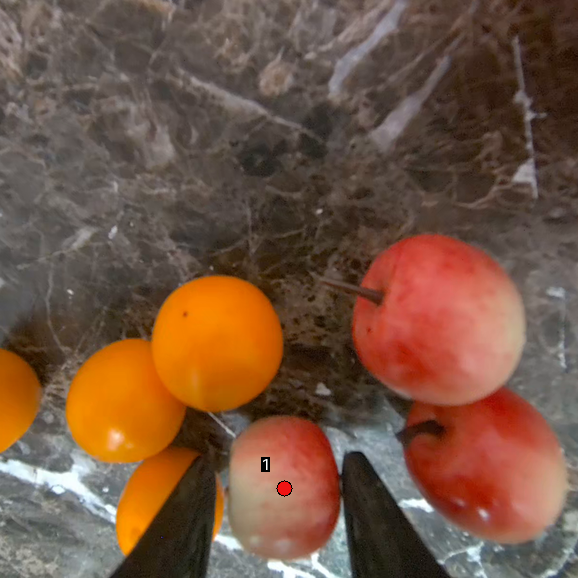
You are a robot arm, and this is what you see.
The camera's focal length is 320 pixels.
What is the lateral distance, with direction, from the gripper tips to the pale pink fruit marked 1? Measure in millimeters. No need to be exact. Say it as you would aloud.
right one millimetre
